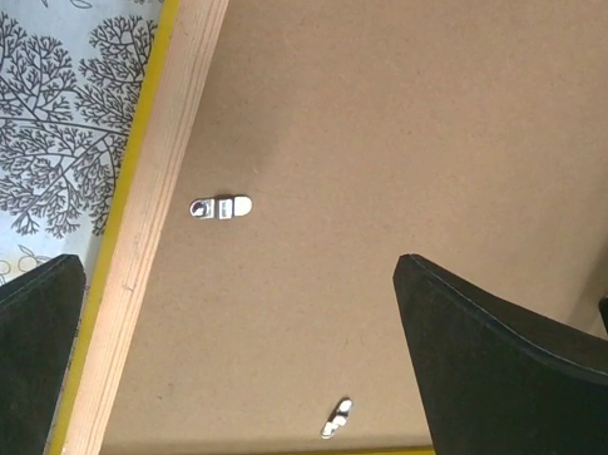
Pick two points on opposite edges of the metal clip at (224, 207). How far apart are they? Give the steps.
True span ≈ 2.5 cm
Endpoints: (189, 207), (252, 207)
Span in pixels = 252 − 189 = 63 px
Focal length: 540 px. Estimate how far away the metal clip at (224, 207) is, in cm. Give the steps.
Depth = focal length × true span ÷ span in pixels = 540 × 2.5 ÷ 63 = 21.4 cm
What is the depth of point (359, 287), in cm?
25.0
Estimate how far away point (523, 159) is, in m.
0.26
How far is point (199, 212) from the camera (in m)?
0.21
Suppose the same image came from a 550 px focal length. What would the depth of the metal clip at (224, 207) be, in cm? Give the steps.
Depth = focal length × true span ÷ span in pixels = 550 × 2.5 ÷ 63 = 21.8 cm
